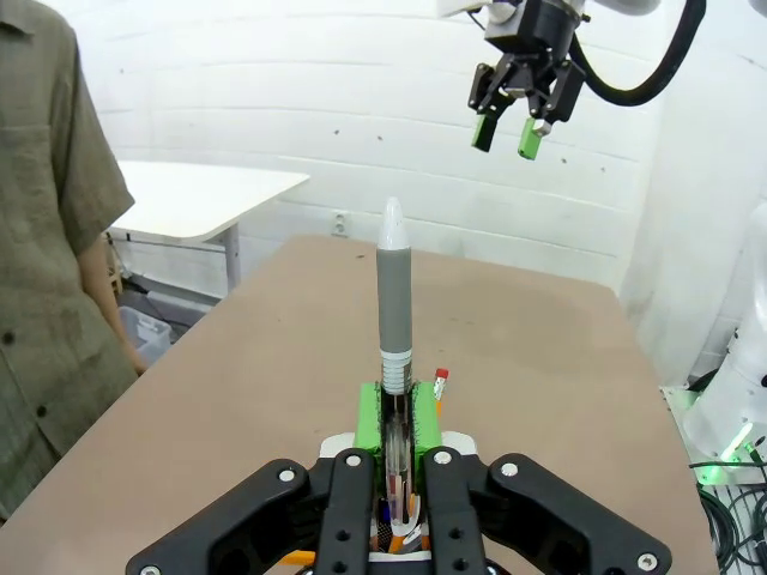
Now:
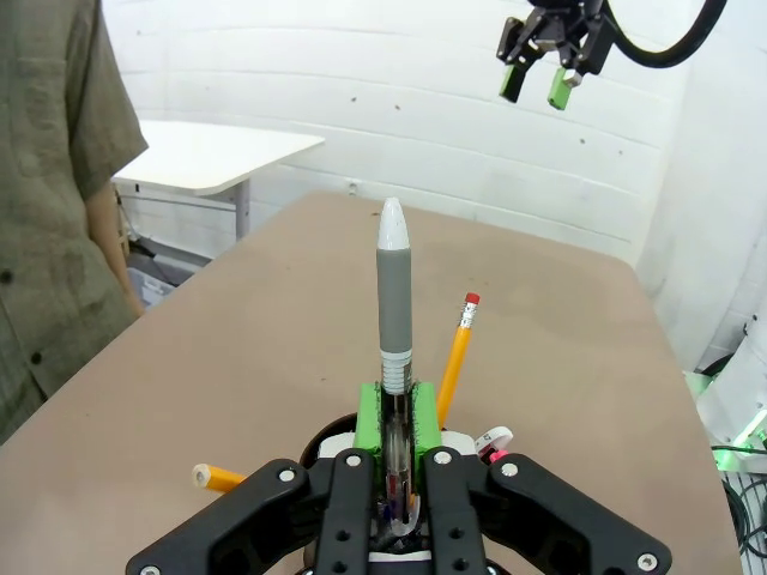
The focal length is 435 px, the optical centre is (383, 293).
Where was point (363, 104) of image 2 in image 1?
[346, 136]
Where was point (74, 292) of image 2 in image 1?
[73, 347]
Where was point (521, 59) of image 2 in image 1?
[493, 107]
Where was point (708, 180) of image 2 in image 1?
[691, 190]
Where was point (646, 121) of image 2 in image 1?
[626, 137]
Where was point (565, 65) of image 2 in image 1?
[533, 115]
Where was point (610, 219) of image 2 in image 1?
[595, 236]
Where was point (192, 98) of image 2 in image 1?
[177, 136]
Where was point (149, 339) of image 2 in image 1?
[147, 396]
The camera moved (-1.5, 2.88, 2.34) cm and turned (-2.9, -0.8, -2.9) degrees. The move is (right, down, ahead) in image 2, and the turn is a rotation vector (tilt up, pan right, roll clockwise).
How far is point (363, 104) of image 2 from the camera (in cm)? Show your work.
Match in image 1: (346, 136)
Lens distortion: too large to triangulate
Depth ≈ 162.9 cm
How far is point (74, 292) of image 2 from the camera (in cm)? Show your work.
Match in image 1: (73, 347)
Lens distortion: too large to triangulate
Depth ≈ 44.3 cm
